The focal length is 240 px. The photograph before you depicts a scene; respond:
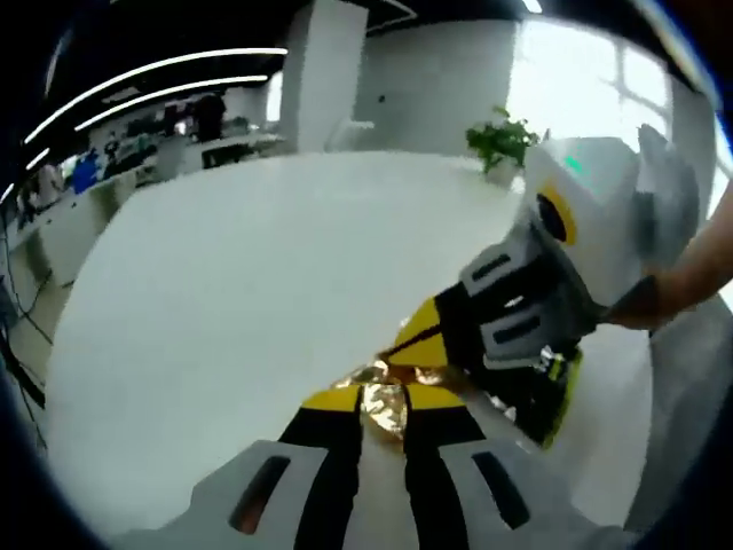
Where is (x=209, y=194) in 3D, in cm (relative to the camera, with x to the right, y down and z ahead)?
(-37.2, -18.1, 44.4)

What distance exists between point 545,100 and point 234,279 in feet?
8.867

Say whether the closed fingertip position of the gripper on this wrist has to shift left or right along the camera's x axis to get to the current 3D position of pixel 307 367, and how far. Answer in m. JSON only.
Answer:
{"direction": "left", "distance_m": 0.043}

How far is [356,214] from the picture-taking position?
379mm

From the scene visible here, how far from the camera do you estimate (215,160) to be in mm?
2416

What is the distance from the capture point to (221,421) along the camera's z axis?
0.111 metres

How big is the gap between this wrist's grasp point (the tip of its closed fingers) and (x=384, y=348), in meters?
0.055

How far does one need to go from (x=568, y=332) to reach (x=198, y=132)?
4.421 metres

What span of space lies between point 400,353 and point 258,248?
0.713ft

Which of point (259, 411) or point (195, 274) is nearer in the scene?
point (259, 411)

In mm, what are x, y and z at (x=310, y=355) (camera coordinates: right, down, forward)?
(-44, 59, 166)

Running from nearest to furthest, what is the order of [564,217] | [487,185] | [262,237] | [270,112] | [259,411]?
[564,217]
[259,411]
[262,237]
[487,185]
[270,112]

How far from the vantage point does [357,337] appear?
18.5cm

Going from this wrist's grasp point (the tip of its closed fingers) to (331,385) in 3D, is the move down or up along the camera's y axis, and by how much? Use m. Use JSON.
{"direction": "down", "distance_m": 0.023}

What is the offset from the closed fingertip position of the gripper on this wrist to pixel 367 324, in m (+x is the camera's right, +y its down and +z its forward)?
(-0.002, -0.009, 0.072)

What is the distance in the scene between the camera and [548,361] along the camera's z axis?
0.164 m

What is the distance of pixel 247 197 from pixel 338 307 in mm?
354

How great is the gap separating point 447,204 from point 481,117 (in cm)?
233.7

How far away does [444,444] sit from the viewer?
5.9 centimetres

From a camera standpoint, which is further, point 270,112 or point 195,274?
point 270,112

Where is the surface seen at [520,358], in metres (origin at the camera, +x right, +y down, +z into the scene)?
(0.075, 0.043, 0.102)

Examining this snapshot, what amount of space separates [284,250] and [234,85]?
545.0 cm

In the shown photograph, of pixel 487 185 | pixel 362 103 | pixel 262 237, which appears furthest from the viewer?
pixel 362 103

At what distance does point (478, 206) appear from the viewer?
0.508 meters

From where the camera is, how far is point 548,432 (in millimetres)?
112

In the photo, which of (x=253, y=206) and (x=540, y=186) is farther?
(x=253, y=206)

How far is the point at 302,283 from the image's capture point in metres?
0.231
